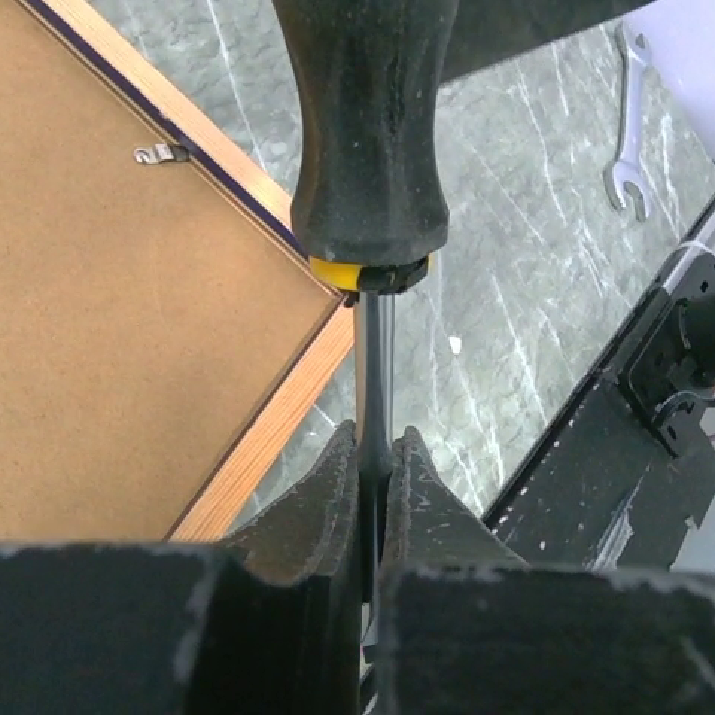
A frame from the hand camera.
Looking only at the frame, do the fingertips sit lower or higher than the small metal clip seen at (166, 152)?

Lower.

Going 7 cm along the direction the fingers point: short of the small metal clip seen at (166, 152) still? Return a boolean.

True

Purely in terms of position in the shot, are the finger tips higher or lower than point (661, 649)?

Higher.

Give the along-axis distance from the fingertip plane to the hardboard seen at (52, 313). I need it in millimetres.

72 mm.

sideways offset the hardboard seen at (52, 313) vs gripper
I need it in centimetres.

12.0 cm left.

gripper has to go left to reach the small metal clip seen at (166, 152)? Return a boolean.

True

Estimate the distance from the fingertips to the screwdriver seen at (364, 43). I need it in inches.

3.8 in.

